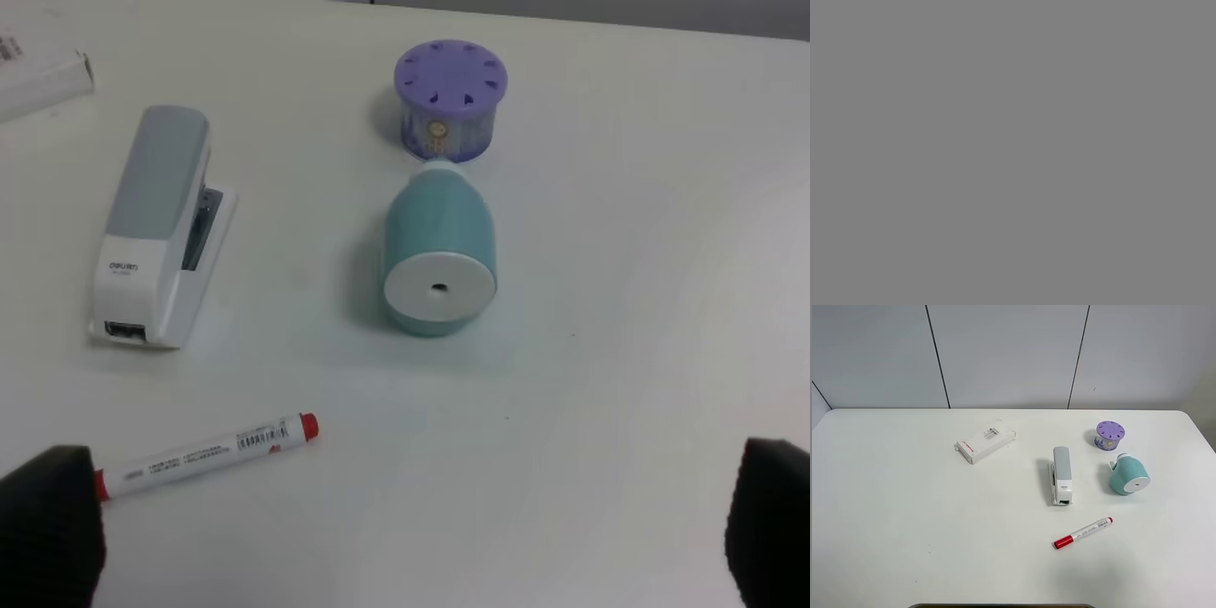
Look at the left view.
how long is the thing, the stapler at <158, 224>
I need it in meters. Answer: 0.141 meters
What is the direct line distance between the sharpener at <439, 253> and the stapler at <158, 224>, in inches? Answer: 6.2 inches
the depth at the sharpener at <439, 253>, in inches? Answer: 15.0 inches
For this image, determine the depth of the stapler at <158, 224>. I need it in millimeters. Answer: 419 millimeters
